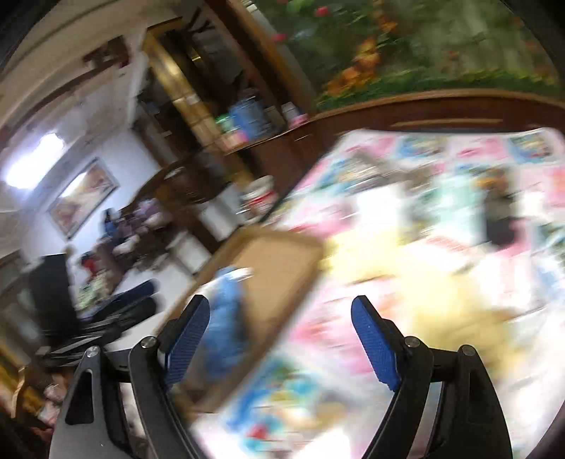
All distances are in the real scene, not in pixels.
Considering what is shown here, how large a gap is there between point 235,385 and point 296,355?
90 millimetres

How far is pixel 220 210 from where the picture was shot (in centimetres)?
309.0

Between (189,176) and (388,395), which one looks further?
(189,176)

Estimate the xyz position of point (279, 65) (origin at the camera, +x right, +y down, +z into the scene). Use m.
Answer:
(-0.009, -1.165, 1.114)

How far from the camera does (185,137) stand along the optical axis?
327.0 centimetres

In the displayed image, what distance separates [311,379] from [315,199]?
353 millimetres

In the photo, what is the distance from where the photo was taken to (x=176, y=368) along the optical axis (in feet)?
0.23

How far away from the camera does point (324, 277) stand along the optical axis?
30.8cm

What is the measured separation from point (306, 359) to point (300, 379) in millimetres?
26

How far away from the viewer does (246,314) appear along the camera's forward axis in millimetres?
320

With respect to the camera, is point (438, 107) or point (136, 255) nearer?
point (438, 107)

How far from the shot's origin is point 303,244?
0.36 meters

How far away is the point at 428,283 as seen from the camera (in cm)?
21.1

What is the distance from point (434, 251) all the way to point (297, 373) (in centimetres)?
22.8

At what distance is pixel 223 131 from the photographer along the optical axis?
1917mm

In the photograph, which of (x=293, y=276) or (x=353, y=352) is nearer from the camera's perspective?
(x=353, y=352)

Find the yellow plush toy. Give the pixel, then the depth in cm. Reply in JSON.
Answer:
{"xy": [441, 300], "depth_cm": 18.6}

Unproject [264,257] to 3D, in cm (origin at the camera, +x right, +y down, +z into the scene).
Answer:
(-3.0, 3.3, 39.9)
